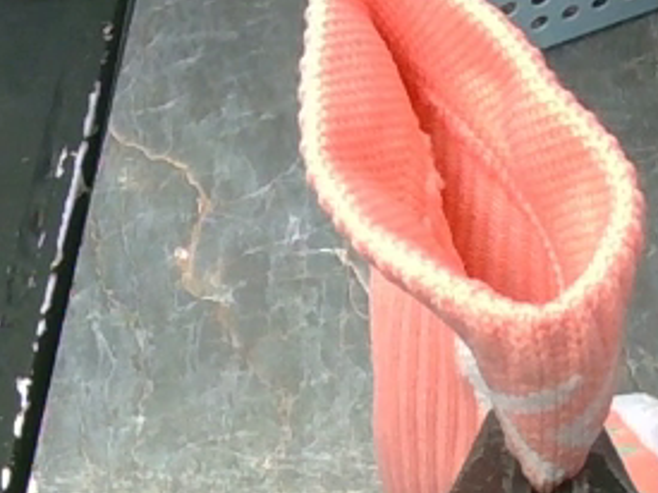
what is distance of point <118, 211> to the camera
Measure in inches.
Approximately 18.4 in
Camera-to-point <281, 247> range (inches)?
Approximately 17.5 in
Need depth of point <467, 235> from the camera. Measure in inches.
Approximately 5.4 in
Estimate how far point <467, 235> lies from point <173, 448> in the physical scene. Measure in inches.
Approximately 11.4 in
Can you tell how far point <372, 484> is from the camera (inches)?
Approximately 15.1 in
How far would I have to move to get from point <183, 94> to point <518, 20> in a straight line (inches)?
Approximately 6.1 in
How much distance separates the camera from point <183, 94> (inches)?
Approximately 19.4 in
